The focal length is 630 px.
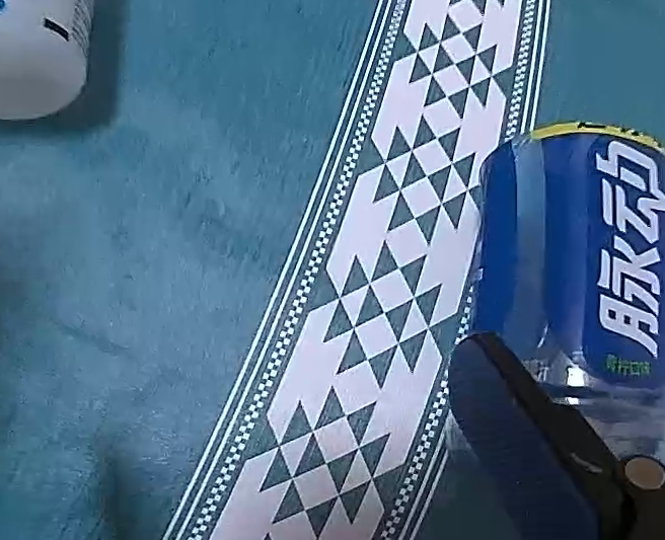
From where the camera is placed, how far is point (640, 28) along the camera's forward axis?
9.34 inches

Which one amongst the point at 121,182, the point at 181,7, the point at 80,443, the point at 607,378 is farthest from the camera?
the point at 181,7

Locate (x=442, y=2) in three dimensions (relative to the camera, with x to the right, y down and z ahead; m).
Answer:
(0.048, -0.104, 0.233)

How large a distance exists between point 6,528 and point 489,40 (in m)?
0.25

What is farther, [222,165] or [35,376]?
[222,165]

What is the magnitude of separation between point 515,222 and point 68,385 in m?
0.14

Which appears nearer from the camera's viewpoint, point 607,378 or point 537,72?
point 607,378

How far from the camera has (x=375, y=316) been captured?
7.75 inches

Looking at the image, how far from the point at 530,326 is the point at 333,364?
6.7cm

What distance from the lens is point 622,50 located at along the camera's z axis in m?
0.23

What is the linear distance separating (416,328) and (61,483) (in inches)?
4.76

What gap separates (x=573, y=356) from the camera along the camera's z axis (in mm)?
138

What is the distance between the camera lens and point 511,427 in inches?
3.91

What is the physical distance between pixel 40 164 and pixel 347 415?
0.14m

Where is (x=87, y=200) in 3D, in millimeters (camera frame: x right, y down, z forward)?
(-84, -23, 201)

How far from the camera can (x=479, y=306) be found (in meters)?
0.16

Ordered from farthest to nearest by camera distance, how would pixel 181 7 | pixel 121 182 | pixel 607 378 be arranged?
1. pixel 181 7
2. pixel 121 182
3. pixel 607 378

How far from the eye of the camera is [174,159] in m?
0.21

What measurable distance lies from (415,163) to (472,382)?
0.369 ft

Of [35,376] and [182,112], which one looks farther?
[182,112]

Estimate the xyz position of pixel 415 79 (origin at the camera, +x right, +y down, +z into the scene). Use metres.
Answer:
(0.032, -0.068, 0.222)

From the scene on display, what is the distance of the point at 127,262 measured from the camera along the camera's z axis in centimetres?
19.7

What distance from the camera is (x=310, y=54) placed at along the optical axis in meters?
0.22
